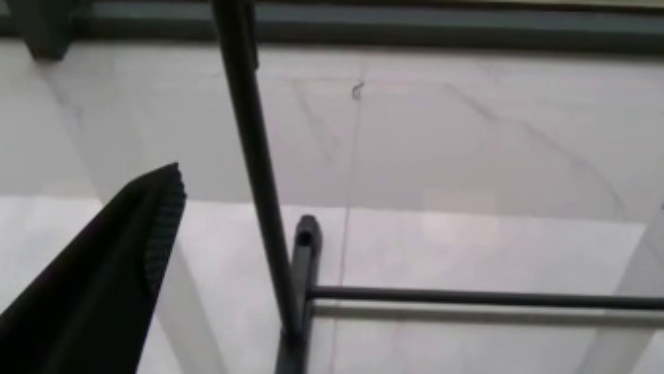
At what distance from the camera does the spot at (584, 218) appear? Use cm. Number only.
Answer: 100.9
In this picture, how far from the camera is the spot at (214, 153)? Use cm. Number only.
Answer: 114.0
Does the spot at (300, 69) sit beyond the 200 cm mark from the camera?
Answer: nope
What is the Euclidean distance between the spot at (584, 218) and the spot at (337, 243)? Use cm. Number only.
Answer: 40.2
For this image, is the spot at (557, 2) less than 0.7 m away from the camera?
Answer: nope
